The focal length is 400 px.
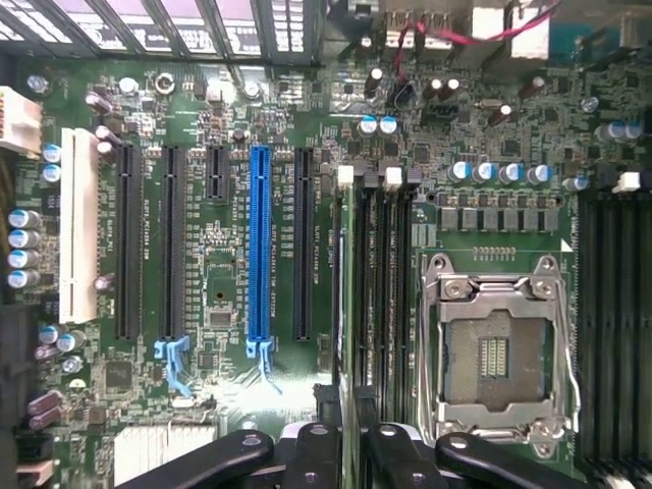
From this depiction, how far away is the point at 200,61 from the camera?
0.19 meters

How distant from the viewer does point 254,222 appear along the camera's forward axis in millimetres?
186

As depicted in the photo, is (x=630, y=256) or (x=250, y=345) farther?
(x=630, y=256)

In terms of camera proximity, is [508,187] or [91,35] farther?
[508,187]

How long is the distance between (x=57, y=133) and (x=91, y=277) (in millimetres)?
71

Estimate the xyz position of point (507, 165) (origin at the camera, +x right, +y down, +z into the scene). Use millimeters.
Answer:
(91, -42, 199)

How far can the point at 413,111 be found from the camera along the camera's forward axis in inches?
7.90

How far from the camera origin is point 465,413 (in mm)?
196

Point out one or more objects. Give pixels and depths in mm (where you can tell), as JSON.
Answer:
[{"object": "ram", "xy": [348, 285]}, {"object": "CPU socket", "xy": [495, 352], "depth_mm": 200}]

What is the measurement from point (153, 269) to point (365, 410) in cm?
12.6

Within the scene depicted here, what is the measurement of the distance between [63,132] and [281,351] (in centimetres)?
14.0

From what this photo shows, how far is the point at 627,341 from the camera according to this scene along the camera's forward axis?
20.4 cm

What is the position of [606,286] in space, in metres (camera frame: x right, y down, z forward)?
(0.144, 0.019, 0.203)

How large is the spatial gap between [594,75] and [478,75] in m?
0.06

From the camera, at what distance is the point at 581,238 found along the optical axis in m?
0.20

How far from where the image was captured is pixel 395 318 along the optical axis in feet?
0.65

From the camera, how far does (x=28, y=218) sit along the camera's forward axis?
0.18 m
